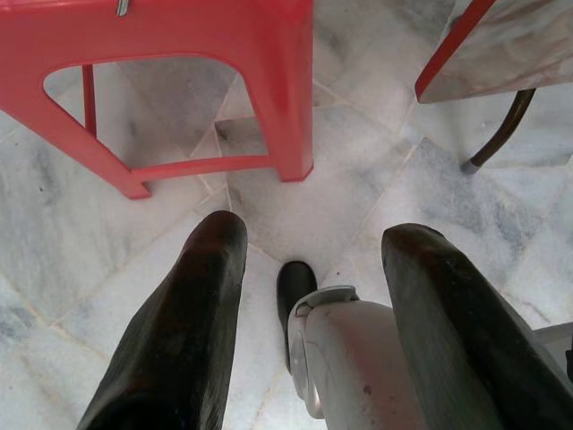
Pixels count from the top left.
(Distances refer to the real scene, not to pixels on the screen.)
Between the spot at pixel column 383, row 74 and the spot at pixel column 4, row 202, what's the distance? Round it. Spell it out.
seventy-two centimetres

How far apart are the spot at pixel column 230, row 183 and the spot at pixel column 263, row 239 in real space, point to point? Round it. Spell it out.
twelve centimetres

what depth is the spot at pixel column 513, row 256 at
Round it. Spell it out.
sixty-five centimetres

